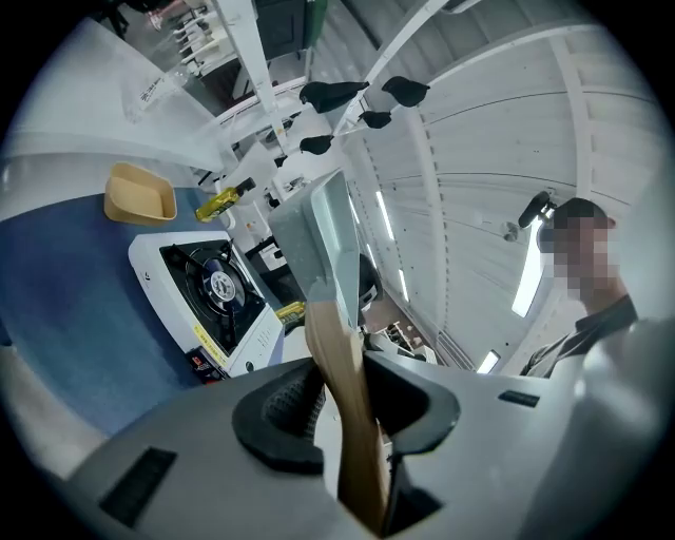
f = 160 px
Input: Work out whether the stove at (216,290) or the handle at (343,390) is the more distant one.
Output: the stove
Input: How far does the spot at (196,236) lie from the point of view of this shot?
Output: 0.26 metres
Input: Of the spot at (469,246) and the spot at (340,146), which lies nearer to the camera?
Output: the spot at (469,246)
Input: nearer the camera? the spot at (400,292) or the spot at (293,177)
Output: the spot at (293,177)
Input: Next: depth of the spot at (404,252) minus depth of the spot at (193,243).
Output: 3.84 metres
Input: Find the real distance, not the image one, between the stove at (216,290) and the spot at (340,146).
Output: 5.16 metres
